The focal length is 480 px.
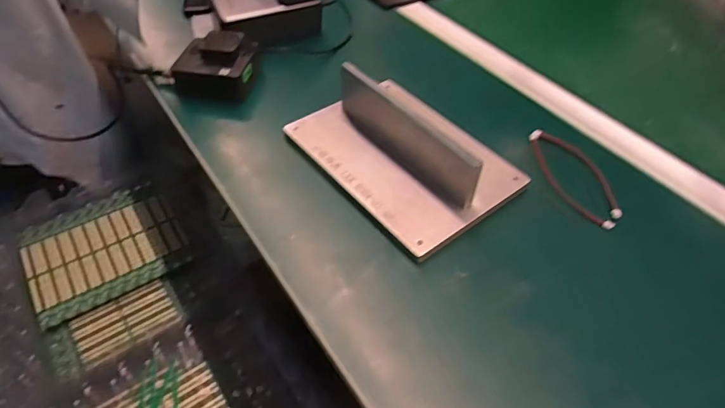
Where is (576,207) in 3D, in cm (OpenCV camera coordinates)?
(19.0, 0.3, 42.3)

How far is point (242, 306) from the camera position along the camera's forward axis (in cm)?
60.0

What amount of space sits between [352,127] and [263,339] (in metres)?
0.28

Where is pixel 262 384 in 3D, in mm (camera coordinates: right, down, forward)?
(-113, 202, 535)

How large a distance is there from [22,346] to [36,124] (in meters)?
0.35

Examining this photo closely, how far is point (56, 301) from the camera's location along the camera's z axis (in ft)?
1.93

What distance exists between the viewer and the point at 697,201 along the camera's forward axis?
17.57 inches

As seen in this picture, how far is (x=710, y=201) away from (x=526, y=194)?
173 millimetres

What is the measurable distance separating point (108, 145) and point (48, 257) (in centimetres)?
24.3

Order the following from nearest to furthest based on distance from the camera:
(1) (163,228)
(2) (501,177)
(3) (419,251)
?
(3) (419,251) < (2) (501,177) < (1) (163,228)

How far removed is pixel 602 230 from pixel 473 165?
138 millimetres

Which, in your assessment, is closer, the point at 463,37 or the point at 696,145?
the point at 463,37

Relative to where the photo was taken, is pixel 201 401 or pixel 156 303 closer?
pixel 201 401

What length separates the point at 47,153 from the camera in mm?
776

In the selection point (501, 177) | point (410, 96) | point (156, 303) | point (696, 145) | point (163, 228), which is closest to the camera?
point (501, 177)

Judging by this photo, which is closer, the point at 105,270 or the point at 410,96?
the point at 410,96

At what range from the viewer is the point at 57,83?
720mm

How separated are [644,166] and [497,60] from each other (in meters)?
0.22

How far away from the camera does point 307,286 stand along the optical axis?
0.52 m

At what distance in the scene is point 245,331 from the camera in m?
0.58

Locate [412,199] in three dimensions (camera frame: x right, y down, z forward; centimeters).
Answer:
(4.4, -0.4, 41.2)

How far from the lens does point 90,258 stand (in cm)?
63.0

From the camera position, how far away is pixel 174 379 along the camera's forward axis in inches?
21.16
